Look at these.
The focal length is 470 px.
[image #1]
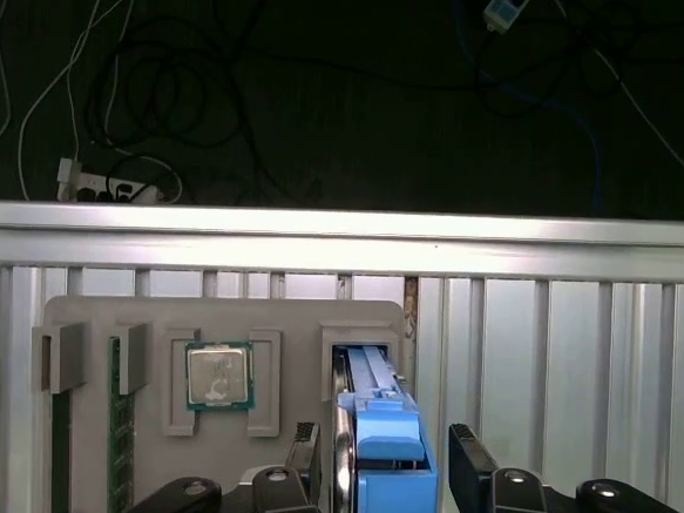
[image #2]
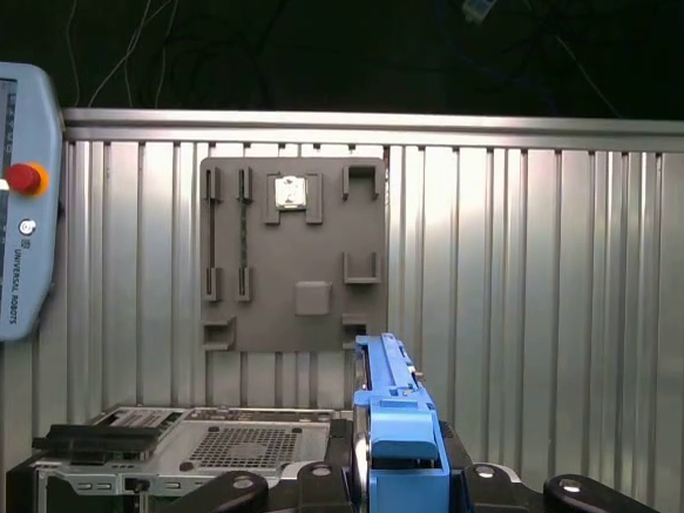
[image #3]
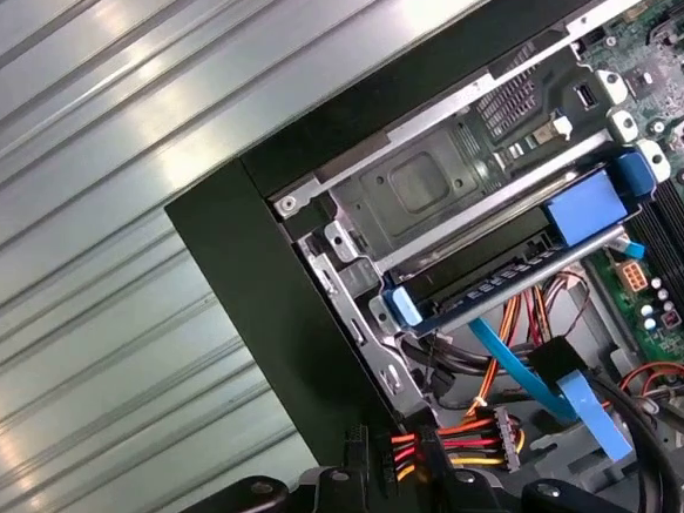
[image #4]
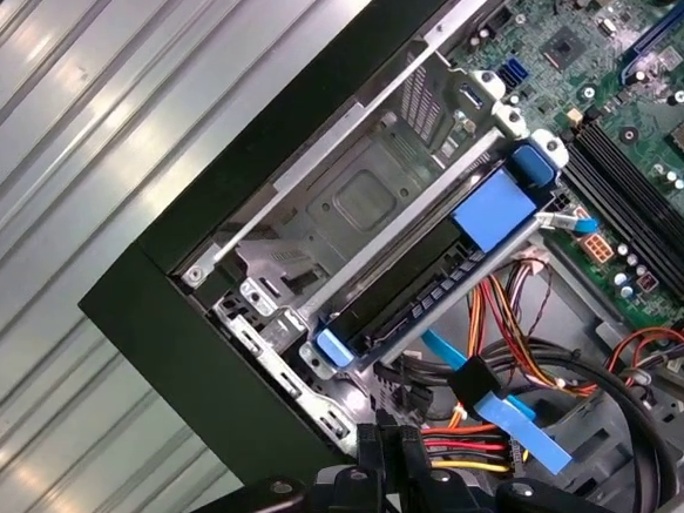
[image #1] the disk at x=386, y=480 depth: 0.116m
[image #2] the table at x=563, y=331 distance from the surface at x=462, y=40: 1.108m
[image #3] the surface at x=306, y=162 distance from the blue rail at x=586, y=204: 0.112m
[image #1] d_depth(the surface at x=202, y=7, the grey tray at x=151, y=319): 0.851m
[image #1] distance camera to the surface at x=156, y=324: 0.263m
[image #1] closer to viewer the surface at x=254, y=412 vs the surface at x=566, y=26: The surface at x=254, y=412
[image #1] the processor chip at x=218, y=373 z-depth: 0.253m
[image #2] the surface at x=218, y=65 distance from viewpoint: 1.349m
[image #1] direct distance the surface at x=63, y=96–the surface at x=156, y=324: 1.096m
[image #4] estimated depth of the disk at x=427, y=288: 0.187m
